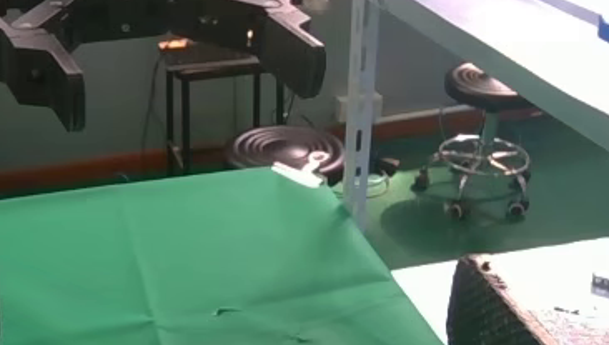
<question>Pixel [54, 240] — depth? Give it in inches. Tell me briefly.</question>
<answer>The camera sees pixel [54, 240] at a depth of 30.8 inches.</answer>
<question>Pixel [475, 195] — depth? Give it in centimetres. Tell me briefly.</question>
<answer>Seen from the camera, pixel [475, 195] lies at a depth of 246.3 centimetres.</answer>
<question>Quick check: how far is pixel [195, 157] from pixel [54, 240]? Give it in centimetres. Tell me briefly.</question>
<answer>Measured in 3D, the distance from pixel [195, 157] to pixel [54, 240] is 179.1 centimetres.</answer>
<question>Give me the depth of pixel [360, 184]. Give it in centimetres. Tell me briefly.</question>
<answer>In this image, the depth of pixel [360, 184] is roughly 85.7 centimetres.</answer>
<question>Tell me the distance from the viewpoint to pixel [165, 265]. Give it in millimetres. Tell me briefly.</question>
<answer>Pixel [165, 265] lies at roughly 745 millimetres from the camera.</answer>
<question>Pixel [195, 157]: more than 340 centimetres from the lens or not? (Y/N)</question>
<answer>N.</answer>
